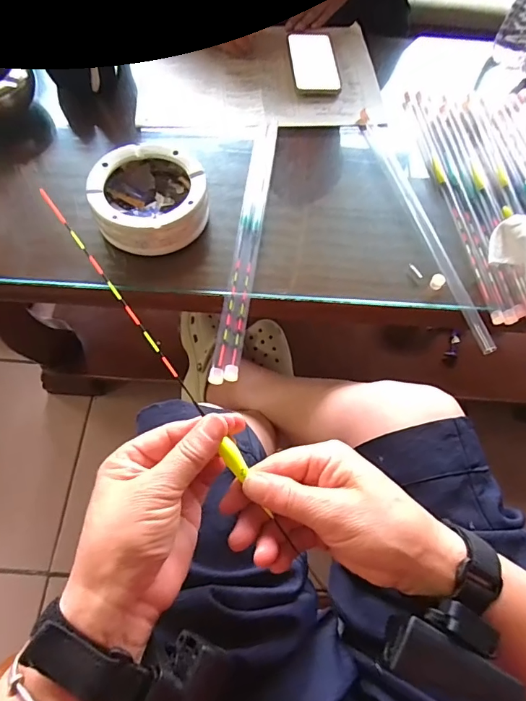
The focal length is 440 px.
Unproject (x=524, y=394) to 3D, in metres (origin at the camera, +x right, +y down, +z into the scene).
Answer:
(0.545, 0.091, 0.912)

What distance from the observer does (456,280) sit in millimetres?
535

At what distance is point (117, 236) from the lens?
1.702 ft

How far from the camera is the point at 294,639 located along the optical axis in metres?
0.347

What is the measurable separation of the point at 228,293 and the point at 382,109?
0.438 meters

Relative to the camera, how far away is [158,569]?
250 millimetres

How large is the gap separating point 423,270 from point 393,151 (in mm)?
215

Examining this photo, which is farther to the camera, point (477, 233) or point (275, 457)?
point (477, 233)

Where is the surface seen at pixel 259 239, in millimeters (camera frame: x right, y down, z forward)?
(-4, -139, 548)

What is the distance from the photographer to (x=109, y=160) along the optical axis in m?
0.546

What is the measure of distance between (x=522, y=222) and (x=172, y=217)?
412 millimetres

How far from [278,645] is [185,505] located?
0.445 feet

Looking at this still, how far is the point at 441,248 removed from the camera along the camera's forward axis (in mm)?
557

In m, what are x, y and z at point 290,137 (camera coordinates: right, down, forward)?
(0.041, -0.312, 0.643)

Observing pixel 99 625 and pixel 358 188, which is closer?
pixel 99 625

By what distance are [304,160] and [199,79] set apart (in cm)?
24.4

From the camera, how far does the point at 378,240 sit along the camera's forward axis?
0.579 metres

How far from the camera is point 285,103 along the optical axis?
68.4cm

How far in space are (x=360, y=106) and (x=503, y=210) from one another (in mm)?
274

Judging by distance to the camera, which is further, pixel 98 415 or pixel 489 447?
pixel 489 447

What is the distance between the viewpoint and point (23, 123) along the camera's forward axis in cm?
65.4

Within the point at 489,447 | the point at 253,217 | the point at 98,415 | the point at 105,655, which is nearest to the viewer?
the point at 105,655

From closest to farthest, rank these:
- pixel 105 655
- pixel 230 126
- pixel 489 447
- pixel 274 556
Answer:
pixel 105 655
pixel 274 556
pixel 230 126
pixel 489 447
